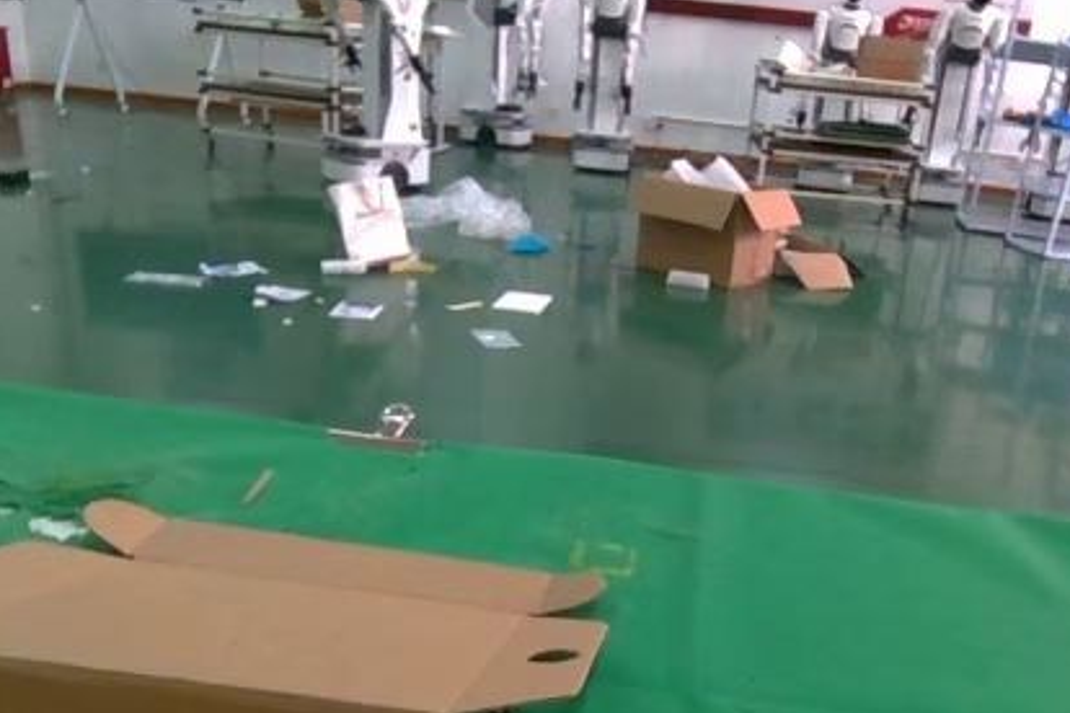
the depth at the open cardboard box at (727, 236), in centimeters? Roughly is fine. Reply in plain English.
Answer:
From the lens, the open cardboard box at (727, 236) is about 411 cm away.
